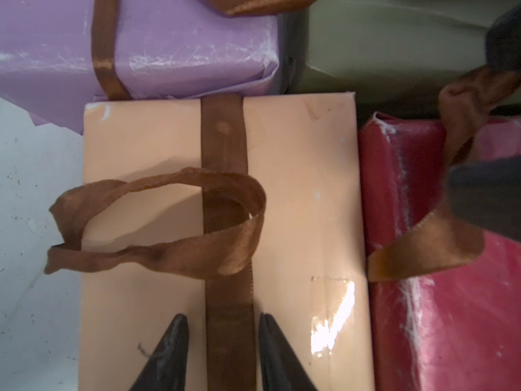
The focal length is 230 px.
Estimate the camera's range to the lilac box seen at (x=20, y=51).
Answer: About 9.2 cm.
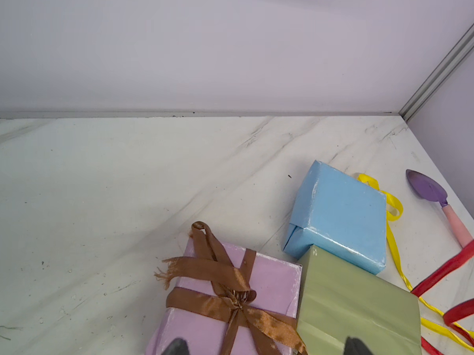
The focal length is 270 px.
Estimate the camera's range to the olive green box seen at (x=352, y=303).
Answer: About 34.3 cm.
